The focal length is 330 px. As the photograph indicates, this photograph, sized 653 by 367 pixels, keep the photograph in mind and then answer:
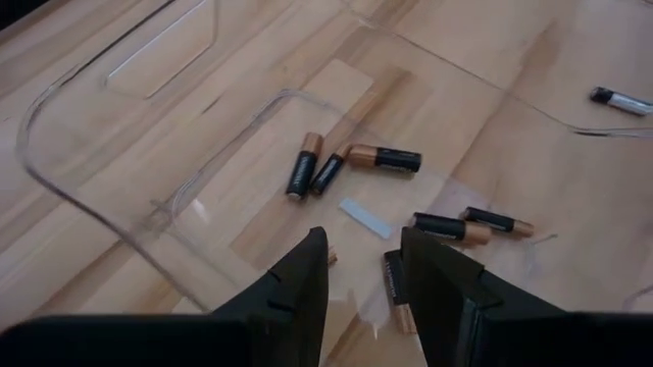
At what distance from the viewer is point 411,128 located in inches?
10.23

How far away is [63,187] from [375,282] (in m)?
0.231

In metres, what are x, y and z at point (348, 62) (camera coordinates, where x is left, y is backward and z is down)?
(-0.017, -0.284, -0.106)

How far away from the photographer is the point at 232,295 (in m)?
0.210

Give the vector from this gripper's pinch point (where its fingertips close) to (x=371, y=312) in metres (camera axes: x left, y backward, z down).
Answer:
(-0.017, -0.099, 0.061)

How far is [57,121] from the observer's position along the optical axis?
0.256 metres

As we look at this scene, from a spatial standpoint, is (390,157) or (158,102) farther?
(158,102)

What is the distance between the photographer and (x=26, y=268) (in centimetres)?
21.4

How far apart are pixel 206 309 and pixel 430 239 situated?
0.549 ft

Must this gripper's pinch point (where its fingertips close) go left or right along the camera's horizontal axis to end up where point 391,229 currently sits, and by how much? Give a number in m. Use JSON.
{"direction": "right", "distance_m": 0.033}

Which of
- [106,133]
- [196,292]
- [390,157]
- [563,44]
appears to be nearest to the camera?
[196,292]

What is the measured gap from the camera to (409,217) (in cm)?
23.2

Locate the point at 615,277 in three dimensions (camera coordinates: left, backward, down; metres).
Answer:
(-0.192, -0.219, 0.061)

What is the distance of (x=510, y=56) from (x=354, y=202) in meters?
0.198

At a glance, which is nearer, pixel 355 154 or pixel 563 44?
pixel 355 154

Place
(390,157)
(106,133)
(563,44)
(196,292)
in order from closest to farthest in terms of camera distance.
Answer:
(196,292) < (390,157) < (106,133) < (563,44)

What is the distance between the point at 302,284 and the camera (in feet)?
0.220

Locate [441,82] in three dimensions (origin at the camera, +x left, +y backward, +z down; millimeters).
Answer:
(-95, -278, -88)

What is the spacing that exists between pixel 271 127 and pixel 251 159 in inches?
1.21

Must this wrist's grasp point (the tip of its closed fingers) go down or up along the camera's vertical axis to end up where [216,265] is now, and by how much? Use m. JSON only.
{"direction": "down", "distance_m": 0.033}

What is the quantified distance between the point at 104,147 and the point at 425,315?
0.863 feet

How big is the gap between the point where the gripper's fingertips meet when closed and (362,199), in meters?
0.128

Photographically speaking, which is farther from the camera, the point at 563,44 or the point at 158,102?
the point at 563,44

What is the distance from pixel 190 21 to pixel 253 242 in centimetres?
21.5

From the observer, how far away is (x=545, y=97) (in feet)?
0.897

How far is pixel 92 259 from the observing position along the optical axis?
0.712 ft

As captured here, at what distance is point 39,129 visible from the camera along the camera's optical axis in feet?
0.831
